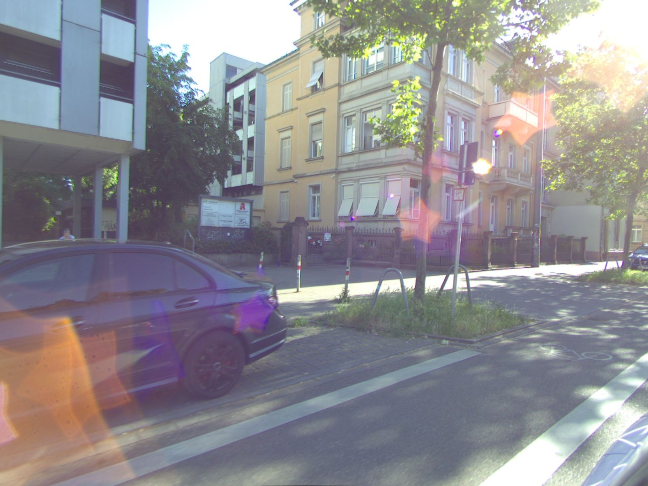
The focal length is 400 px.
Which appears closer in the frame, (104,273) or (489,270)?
(104,273)

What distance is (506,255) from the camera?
22341mm

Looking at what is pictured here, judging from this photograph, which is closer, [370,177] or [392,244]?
[392,244]

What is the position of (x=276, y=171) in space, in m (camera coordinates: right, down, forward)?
(-3.70, -5.40, 31.10)

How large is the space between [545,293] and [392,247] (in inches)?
385

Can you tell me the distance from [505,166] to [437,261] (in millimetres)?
12393

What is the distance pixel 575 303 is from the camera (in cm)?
1016

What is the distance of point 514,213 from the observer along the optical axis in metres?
31.0

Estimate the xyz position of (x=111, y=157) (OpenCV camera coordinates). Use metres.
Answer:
(-9.10, -3.51, 16.81)

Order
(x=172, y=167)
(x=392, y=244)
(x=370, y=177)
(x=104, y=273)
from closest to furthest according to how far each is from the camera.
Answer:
(x=104, y=273)
(x=172, y=167)
(x=392, y=244)
(x=370, y=177)

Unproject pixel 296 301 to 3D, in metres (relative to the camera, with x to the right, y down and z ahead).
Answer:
(-0.61, 1.22, 8.69)

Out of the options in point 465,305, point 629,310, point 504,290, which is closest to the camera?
point 465,305

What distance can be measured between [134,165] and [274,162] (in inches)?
447

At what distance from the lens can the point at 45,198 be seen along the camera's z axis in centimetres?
3310

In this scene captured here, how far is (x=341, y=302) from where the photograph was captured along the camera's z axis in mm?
8853

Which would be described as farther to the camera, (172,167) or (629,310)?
(172,167)

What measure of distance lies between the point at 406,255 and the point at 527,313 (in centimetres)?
1109

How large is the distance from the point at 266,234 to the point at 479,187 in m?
15.0

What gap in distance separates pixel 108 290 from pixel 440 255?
17.1 metres

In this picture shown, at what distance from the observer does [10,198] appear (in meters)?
24.5

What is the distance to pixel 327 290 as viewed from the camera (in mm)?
10684

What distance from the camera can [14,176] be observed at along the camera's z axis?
24998 mm

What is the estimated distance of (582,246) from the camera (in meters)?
30.1
